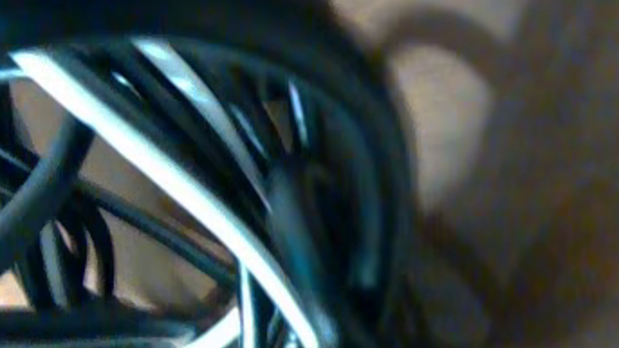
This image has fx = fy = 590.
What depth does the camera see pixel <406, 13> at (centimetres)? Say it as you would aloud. Seven centimetres
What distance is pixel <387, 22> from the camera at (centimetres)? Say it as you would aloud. Seven centimetres
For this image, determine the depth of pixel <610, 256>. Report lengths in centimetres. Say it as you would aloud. Six centimetres
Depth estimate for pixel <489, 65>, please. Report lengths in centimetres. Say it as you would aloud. Six centimetres
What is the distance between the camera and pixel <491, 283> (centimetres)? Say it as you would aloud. Seven centimetres
